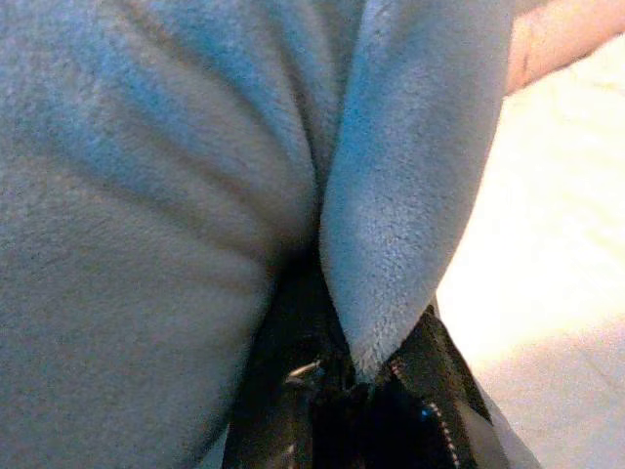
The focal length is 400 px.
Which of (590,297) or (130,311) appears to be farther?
(590,297)

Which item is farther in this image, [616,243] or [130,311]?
[616,243]

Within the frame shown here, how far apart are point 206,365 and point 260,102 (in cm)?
4.4

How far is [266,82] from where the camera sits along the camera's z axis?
0.205 feet

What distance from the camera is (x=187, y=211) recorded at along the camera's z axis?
0.205ft

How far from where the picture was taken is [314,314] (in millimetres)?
63

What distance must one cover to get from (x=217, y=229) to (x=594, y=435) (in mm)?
337

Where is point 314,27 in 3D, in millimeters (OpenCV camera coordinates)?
(0, -32, 62)

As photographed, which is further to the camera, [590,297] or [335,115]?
[590,297]

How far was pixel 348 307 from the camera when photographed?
0.206 ft

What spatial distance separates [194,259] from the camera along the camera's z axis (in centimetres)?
6.4

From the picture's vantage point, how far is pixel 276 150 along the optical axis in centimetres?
6.6

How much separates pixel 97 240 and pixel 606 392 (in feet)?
1.205

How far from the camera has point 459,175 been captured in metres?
0.061

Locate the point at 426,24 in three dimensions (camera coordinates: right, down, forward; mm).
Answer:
(18, -32, 61)

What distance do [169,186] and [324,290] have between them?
0.030 m

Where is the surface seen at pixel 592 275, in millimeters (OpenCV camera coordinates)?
(276, 44, 387)

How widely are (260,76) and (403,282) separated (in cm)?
3.9

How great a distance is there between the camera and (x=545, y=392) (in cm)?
32.7

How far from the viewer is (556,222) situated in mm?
493
